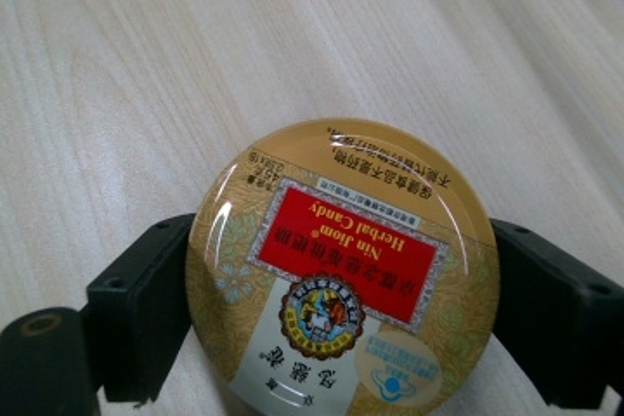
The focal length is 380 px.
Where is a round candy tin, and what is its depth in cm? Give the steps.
Pixel: (342, 273)
Edge pixels: (188, 266), (496, 266)
Span in pixels = 496 - 188 = 308 px
Physical span ≈ 6.3 cm
Depth = focal length * physical span / span in pixels = 380 * 6.3 / 308 = 7.8 cm
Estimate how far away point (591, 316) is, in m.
0.061
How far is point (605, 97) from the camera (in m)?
0.114
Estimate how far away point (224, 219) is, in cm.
8.5
